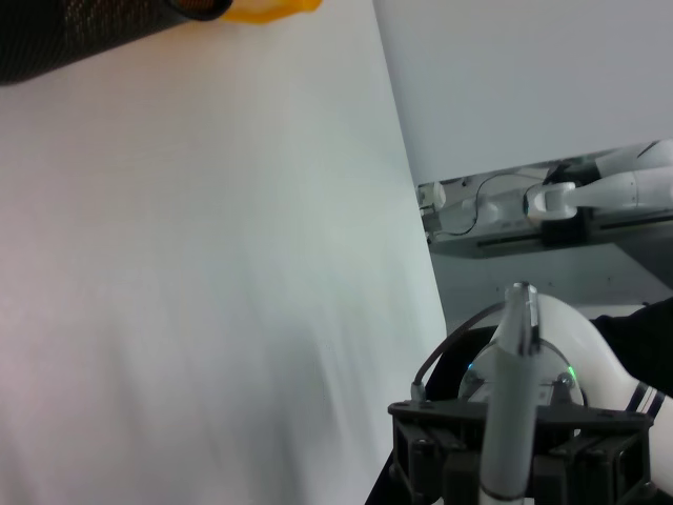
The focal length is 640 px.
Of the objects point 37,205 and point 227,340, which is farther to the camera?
point 227,340

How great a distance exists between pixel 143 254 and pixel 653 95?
0.557m

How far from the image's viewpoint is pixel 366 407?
0.557 meters

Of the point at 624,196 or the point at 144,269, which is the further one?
the point at 624,196

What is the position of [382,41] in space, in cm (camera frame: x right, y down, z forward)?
(6.1, -24.6, 74.3)

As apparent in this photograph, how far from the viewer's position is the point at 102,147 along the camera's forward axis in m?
0.322

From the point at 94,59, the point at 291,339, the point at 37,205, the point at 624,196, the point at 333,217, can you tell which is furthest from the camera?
the point at 624,196

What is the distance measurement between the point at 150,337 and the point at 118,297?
30mm

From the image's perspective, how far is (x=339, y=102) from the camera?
0.595 meters

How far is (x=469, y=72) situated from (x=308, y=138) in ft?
0.912

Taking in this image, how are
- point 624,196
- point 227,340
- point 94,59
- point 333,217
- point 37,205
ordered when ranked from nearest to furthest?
point 37,205 → point 94,59 → point 227,340 → point 333,217 → point 624,196

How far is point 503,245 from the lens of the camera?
6.446 feet

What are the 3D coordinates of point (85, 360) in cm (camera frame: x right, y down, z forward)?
(-11.1, 4.8, 29.5)

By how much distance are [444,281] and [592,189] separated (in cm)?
55.3

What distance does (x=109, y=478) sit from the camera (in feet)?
0.978

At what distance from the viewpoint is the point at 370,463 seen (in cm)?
55.0

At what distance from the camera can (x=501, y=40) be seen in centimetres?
69.5

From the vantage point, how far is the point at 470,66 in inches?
28.20

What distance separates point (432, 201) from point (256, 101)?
1.576 m

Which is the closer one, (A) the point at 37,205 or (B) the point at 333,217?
(A) the point at 37,205

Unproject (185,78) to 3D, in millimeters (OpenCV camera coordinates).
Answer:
(-87, -107, 391)

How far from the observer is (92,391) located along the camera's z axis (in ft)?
0.969

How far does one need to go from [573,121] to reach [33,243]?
1.928 ft
